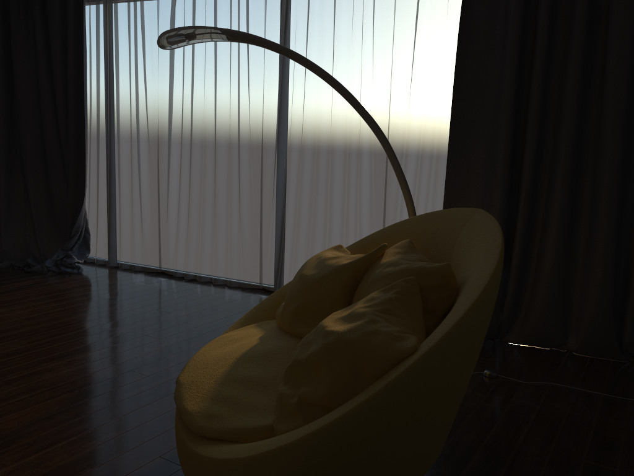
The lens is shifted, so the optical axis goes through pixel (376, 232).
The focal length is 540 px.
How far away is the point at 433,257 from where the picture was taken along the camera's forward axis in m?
2.26

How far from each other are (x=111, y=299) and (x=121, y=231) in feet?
3.68

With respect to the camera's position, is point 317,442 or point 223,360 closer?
point 317,442

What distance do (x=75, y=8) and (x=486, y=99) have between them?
3.79 metres

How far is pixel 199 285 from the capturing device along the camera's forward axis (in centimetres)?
473

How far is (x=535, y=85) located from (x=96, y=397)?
2.87 m

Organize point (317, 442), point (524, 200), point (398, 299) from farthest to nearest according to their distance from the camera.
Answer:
point (524, 200), point (398, 299), point (317, 442)

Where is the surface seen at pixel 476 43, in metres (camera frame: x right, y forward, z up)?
(0.62, 3.37, 1.17)

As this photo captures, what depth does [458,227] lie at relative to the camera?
2.16 m

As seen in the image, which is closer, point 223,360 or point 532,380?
point 223,360

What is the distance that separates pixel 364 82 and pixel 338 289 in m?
2.30

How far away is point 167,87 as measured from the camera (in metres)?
4.76

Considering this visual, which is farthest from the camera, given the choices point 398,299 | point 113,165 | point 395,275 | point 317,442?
point 113,165

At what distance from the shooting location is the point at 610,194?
123 inches

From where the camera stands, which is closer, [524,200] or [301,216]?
[524,200]

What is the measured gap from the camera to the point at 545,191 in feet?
11.1

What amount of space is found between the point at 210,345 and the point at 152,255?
312 centimetres

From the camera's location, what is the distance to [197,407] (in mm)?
1706

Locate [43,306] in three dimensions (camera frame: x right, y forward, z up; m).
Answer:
(-2.39, 3.91, -0.53)

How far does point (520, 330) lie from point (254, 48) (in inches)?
117

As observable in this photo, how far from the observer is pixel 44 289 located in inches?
172

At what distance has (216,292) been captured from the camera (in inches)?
178

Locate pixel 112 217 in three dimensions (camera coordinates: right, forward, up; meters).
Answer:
(-2.50, 5.15, 0.15)
